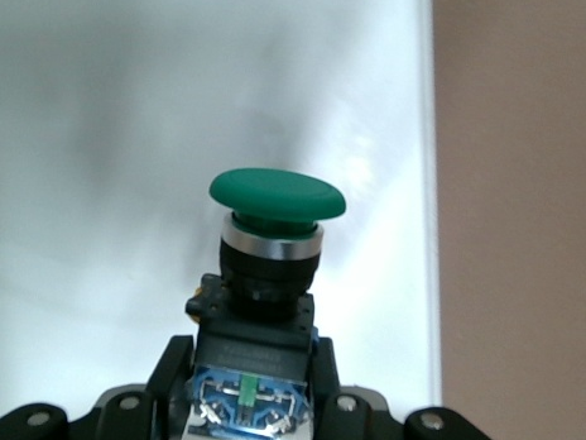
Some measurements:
depth of point (x=326, y=422)	11.3 cm
nearest to cam (point (x=350, y=138)|point (x=274, y=339))	point (x=274, y=339)
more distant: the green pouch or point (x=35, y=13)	no green pouch in this image
button position in the image	(x=264, y=275)
